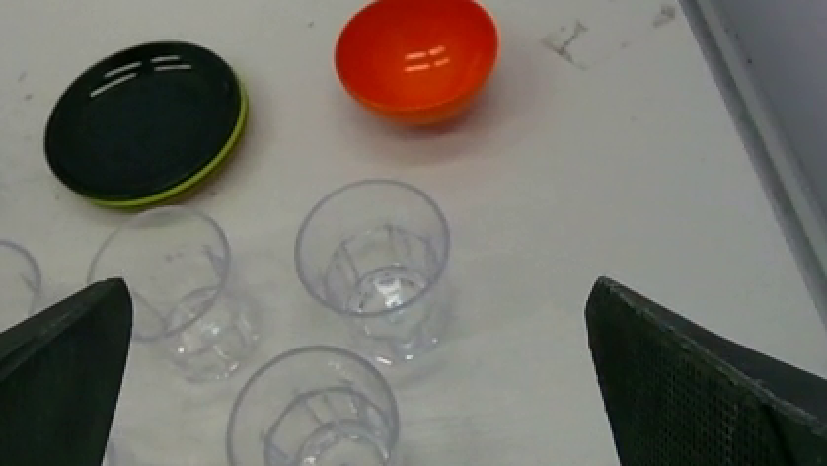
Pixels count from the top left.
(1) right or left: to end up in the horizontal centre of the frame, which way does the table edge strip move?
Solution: Left
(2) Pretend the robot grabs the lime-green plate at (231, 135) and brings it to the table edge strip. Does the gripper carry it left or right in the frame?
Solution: Right
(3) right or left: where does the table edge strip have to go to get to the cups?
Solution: Left
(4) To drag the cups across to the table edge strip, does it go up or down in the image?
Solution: Up
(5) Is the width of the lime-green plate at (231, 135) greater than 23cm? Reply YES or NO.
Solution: NO
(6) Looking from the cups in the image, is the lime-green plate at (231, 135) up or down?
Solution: Up
